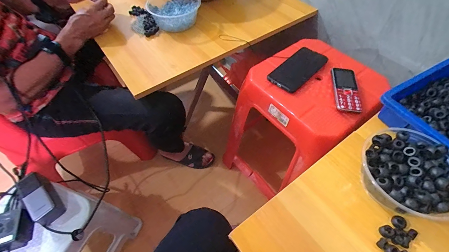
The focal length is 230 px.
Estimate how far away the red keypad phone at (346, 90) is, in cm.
50.9
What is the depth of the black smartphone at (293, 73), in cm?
55.9
